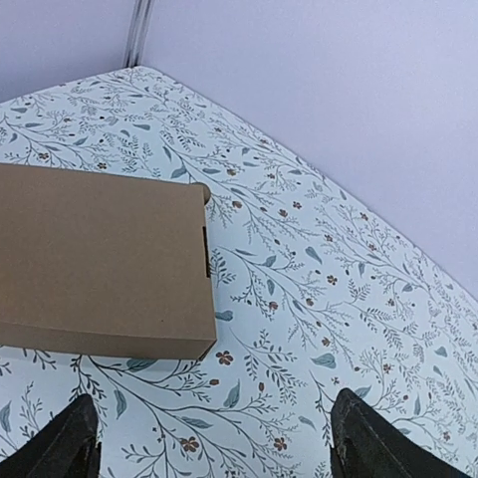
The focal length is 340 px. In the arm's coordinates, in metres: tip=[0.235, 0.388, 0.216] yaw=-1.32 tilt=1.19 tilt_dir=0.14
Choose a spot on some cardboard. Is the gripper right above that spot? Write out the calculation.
Cardboard: pixel (56, 259)
Spot straight below the gripper: (149, 460)
Gap right in the image: about -0.100 m
Gap up in the image: about 0.147 m
Image right, in the arm's axes = (cos(yaw), sin(yaw)) = (cos(-1.32), sin(-1.32)) = (0.248, -0.969)
Image up, in the arm's axes = (-sin(yaw), cos(yaw)) = (0.969, 0.248)
Move = gap right * image right + gap up * image up = -0.100 * (0.248, -0.969) + 0.147 * (0.969, 0.248) = (0.118, 0.133) m
New position = tip + move = (0.235, 0.388) + (0.118, 0.133) = (0.353, 0.521) m
Distance to move = sqrt(0.118^2 + 0.133^2) = 0.178 m
Lined up (within 0.02 m)? 0.178 >= 0.02, so no
